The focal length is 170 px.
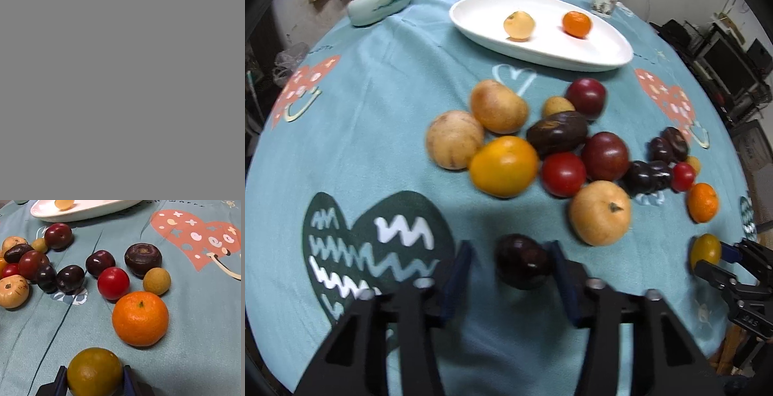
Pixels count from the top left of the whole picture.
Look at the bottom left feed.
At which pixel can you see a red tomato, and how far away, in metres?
(113, 283), 0.148 metres

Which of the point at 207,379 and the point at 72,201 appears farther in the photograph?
the point at 72,201

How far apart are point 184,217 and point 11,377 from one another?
0.321 metres

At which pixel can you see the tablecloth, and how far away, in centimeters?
[219, 319], 14.0 centimeters

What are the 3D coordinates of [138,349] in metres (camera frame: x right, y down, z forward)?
(0.016, 0.042, 0.133)

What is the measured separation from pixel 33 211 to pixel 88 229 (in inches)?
5.96

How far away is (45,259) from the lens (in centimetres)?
18.8

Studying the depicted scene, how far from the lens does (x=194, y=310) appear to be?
0.149 m

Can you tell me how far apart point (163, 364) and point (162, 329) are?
0.030 m

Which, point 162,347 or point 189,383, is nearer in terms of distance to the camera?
point 189,383

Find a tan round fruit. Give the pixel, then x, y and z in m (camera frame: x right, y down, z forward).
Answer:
[156,281], at (0.033, -0.016, 0.150)

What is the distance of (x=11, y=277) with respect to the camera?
17.0 cm

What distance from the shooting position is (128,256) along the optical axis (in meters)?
0.173

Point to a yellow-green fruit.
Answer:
(95, 374)

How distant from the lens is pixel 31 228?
0.952 ft

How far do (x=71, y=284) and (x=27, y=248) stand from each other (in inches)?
3.98

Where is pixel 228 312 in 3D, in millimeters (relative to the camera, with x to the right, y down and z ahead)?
(110, 9, 143)

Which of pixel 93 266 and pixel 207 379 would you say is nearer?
pixel 207 379

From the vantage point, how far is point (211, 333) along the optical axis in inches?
5.26

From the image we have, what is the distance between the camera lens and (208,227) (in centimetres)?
22.1

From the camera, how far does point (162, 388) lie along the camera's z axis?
11.2cm

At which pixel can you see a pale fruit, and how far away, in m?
[64, 201], 0.275 m
